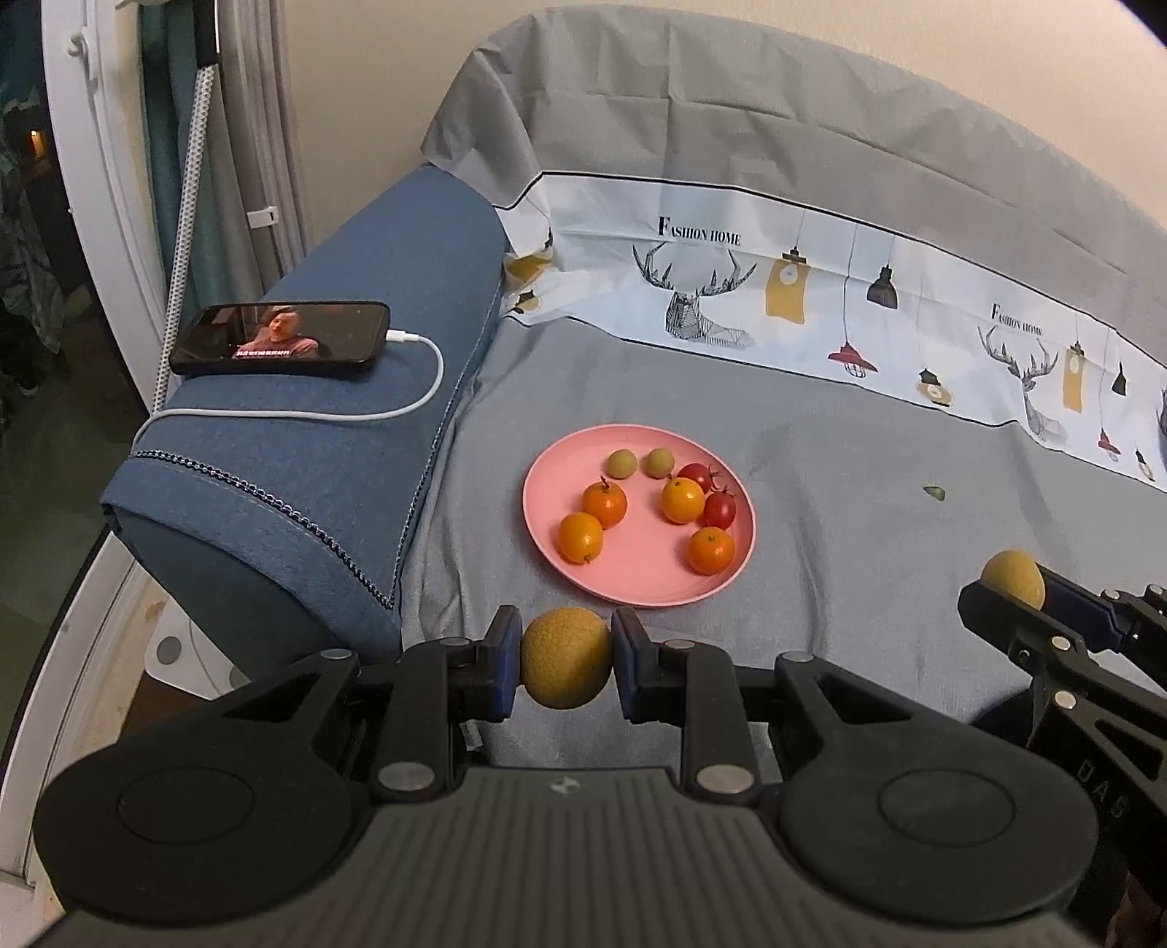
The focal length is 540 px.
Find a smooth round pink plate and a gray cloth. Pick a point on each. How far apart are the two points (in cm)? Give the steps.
Smooth round pink plate: at (642, 567), depth ≈ 42.9 cm
Gray cloth: at (861, 564), depth ≈ 44.5 cm
Offset in the image plane ≈ 21.0 cm
Depth offset = 44.5 − 42.9 = 1.6 cm
Total distance = √(offset in the image plane² + depth offset²) = √(21.0² + 1.6²) = 21.1 cm
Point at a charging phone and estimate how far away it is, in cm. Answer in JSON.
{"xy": [233, 337], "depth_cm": 32.2}
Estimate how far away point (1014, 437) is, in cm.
57.8
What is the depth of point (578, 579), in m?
0.394
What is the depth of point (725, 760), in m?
0.063
